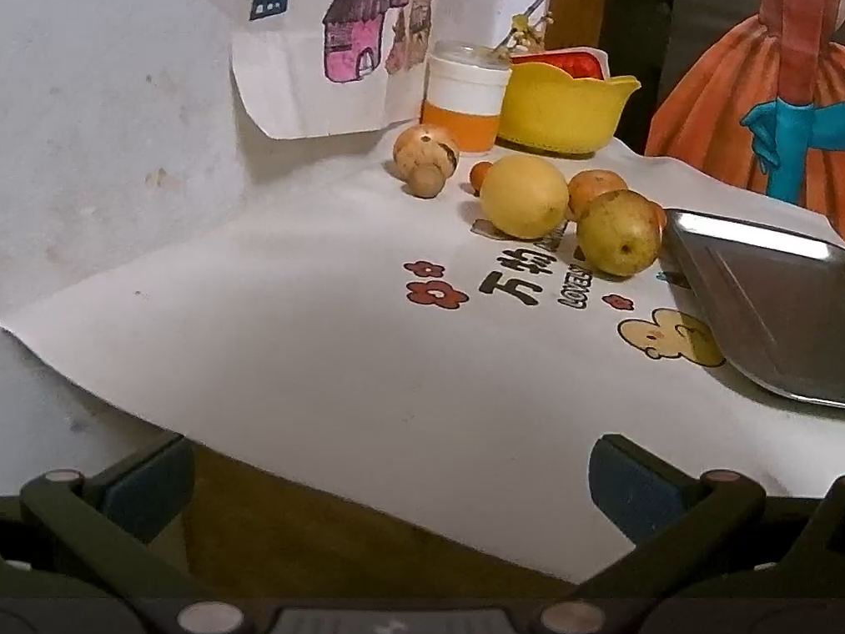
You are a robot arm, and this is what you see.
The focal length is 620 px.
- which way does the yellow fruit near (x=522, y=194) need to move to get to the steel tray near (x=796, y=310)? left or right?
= right
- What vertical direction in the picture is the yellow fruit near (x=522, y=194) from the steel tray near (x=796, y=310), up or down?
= up
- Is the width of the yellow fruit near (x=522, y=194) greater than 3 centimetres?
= Yep.
